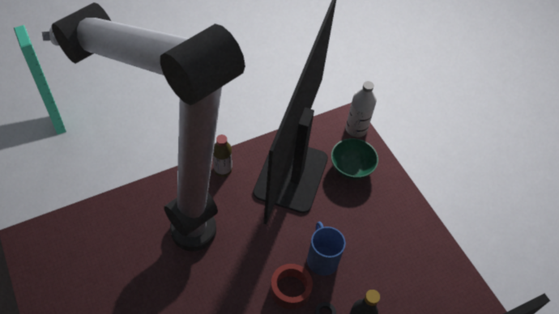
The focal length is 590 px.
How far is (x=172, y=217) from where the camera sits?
1.452 metres

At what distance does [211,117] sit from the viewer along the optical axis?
1038mm

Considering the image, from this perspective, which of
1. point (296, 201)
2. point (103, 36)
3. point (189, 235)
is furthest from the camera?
point (296, 201)

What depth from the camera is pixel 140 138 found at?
2702 mm

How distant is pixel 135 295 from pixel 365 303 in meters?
0.583

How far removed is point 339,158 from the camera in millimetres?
1727

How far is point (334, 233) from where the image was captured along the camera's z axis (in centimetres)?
149.7

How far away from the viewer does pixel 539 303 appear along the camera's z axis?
1.350 metres

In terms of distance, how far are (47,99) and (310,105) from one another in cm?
139.3

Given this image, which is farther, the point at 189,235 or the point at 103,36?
the point at 189,235

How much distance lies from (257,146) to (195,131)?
692mm

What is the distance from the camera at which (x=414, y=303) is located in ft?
4.924

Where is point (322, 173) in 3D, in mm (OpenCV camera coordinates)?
(122, 48, 1697)

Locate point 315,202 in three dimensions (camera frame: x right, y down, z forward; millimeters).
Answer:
(101, 128, 1652)

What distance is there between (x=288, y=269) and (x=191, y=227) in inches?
10.56

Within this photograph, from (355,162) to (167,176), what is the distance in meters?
0.548

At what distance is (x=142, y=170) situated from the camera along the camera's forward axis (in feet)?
8.545

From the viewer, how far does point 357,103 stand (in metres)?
1.681

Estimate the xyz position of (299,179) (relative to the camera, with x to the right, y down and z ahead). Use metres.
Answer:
(0.055, 0.063, 1.649)

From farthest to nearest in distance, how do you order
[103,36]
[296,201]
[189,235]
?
[296,201]
[189,235]
[103,36]

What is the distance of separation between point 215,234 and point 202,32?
29.88 inches

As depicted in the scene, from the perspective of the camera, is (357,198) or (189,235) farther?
(357,198)
